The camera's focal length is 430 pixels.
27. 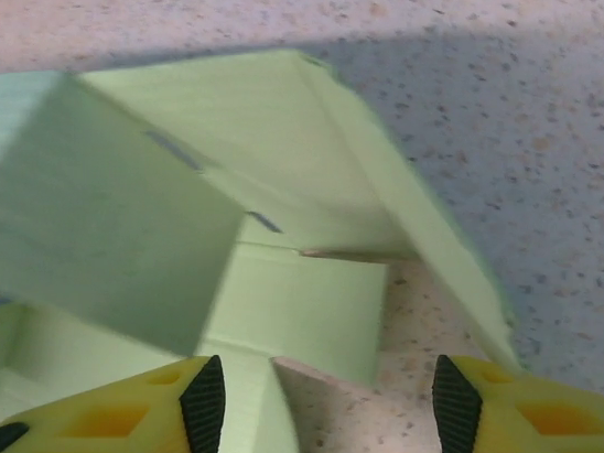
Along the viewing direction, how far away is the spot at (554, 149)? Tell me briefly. 129 millimetres from the camera.
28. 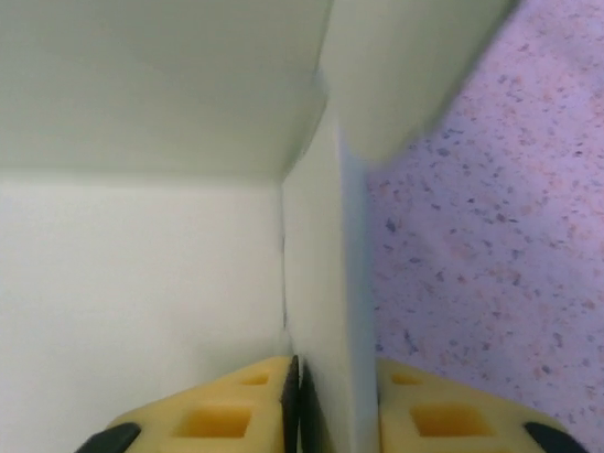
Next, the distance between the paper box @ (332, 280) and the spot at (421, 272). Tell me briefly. Looks like 64 millimetres.
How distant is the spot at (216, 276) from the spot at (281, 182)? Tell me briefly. My estimate is 30 millimetres.
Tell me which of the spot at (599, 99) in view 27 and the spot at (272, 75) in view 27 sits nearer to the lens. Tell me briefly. It looks like the spot at (272, 75) in view 27 is nearer.
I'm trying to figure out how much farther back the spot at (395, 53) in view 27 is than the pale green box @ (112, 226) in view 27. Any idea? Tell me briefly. About 80 millimetres.
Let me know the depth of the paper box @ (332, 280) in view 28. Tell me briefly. Close to 71 millimetres.
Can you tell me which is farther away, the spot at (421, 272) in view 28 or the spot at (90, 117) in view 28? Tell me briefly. The spot at (421, 272) in view 28 lies farther out.
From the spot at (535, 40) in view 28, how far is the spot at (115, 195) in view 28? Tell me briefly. My estimate is 173 millimetres.
